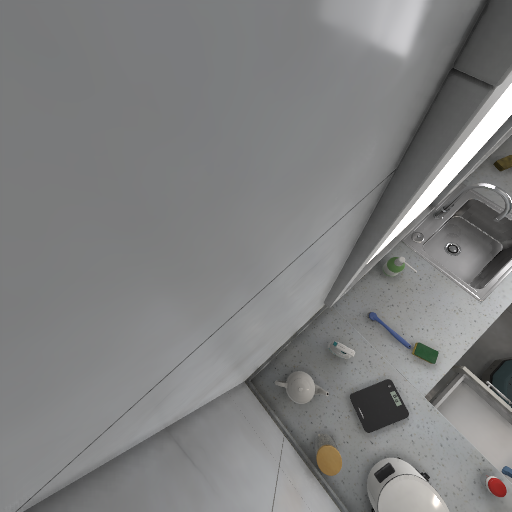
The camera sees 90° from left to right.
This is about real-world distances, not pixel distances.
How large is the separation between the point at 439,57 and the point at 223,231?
180 mm

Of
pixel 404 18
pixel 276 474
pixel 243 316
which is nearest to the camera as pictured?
pixel 404 18

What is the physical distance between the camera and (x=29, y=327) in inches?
3.60

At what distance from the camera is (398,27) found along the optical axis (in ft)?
0.37

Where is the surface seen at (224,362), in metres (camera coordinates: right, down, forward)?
(-0.055, 0.186, 0.444)

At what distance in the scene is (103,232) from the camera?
0.08 metres

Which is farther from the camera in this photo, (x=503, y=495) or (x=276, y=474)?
(x=503, y=495)

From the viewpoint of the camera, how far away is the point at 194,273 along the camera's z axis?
146mm

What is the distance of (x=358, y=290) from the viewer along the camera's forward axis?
140.4cm

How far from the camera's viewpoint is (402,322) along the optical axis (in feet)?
4.32

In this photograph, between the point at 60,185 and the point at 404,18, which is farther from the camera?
the point at 404,18

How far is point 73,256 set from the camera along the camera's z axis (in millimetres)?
83

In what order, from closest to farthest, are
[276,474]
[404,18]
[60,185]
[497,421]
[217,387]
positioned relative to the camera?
[60,185] → [404,18] → [217,387] → [276,474] → [497,421]

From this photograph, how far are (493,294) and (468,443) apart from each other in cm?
70.8

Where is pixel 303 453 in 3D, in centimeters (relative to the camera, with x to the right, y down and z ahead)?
(21.7, 90.4, 116.5)

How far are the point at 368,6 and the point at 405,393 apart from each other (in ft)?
4.92

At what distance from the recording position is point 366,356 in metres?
1.29

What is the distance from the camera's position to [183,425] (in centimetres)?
58.0

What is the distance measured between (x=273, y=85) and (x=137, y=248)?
3.08 inches

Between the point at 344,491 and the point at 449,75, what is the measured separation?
1.52 meters

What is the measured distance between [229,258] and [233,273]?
0.03 meters

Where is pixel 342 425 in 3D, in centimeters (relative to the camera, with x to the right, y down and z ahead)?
(40.9, 80.2, 120.4)

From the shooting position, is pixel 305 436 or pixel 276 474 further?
pixel 305 436
